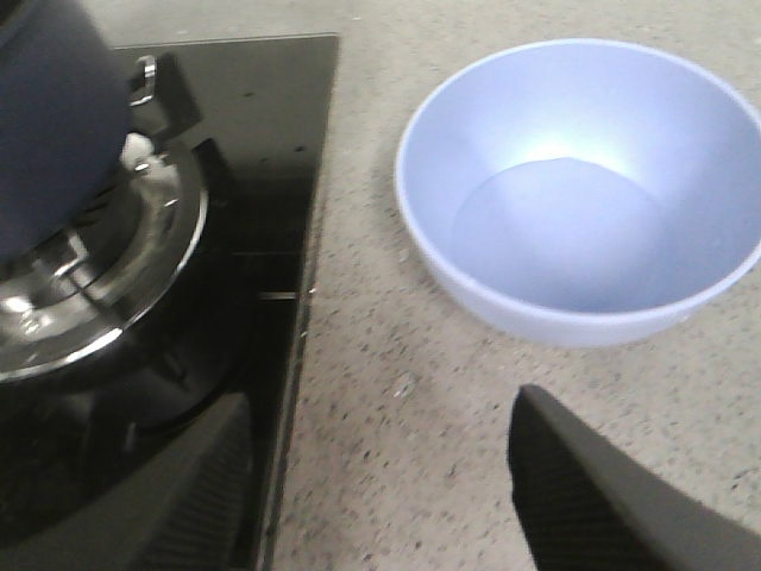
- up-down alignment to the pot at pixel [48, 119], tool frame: Up by 4.7 centimetres
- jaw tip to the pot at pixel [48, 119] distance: 19.2 centimetres
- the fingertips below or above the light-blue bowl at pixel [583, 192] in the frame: Below
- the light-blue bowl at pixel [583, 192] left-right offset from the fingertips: Right by 10.5 centimetres
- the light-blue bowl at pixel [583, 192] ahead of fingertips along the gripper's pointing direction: 19.9 centimetres
